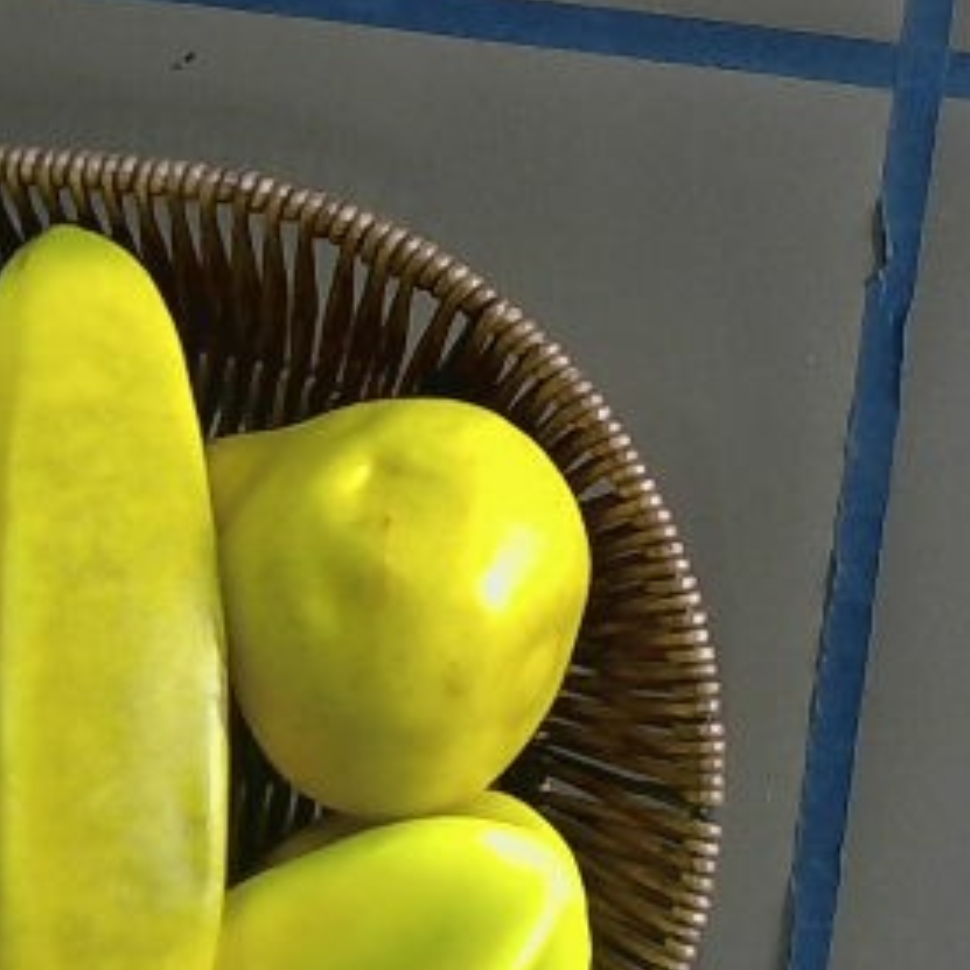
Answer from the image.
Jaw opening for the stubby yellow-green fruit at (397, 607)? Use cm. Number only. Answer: 6.1
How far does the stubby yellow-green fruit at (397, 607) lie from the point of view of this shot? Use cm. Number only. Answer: 26.6
